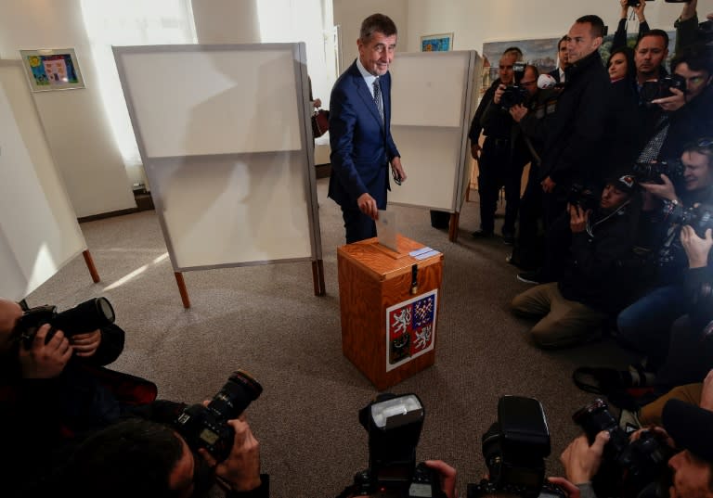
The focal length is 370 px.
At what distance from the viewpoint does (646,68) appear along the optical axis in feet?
7.45

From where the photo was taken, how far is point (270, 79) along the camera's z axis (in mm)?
1873

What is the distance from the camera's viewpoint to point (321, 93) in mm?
4969

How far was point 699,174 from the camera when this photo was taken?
1585 mm

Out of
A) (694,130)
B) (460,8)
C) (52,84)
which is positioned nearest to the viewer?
(694,130)

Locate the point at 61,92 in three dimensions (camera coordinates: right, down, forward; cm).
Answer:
(-285, -152, 356)

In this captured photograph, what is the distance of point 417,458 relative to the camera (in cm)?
144

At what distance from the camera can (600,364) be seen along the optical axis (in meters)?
1.88

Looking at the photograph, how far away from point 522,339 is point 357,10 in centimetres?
436

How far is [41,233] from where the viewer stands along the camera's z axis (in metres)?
2.35

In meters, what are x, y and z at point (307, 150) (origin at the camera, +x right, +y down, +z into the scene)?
(-0.27, -0.54, 2.03)

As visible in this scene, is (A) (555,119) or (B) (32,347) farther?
(A) (555,119)

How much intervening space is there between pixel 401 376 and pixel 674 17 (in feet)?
10.5

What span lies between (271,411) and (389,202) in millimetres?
2174

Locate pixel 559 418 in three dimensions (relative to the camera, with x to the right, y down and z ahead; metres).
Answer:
(0.87, 0.73, 1.58)

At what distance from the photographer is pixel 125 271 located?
296cm

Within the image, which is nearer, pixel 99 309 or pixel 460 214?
pixel 99 309

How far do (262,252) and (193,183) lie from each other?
0.56 meters

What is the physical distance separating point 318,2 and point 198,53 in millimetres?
3548

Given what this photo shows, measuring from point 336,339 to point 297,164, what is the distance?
1023 mm

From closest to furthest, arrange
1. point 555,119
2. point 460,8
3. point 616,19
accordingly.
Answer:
point 555,119 < point 616,19 < point 460,8

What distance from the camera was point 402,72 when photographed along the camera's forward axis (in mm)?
2838

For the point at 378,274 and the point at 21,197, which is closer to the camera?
the point at 378,274
